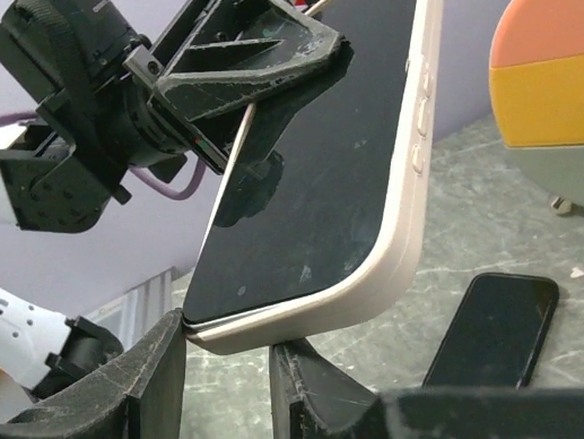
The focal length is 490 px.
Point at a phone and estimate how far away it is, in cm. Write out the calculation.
Position in the image: (493, 342)
Opposite edges: (453, 320), (538, 351)
Size in the image = √((538 − 453)² + (351 − 320)²) = 90 px
Physical size ≈ 7.5 cm
Distance = focal length × physical size / size in the image = 490 × 7.5 / 90 = 40.8 cm
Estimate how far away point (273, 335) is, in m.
0.116
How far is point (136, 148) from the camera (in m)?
0.301
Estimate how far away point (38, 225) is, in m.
0.340
